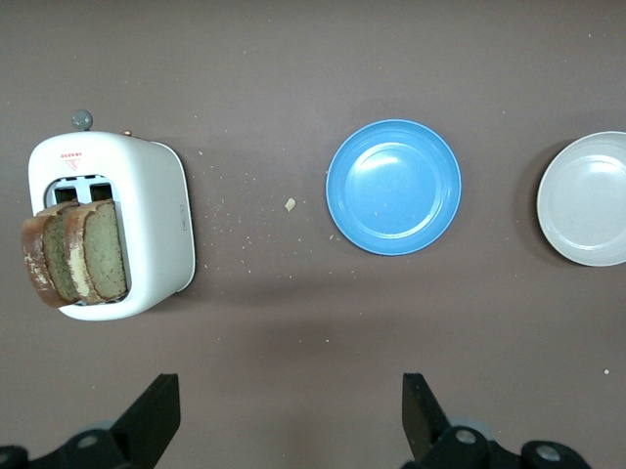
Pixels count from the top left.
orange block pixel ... not visible
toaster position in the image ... (161, 225)
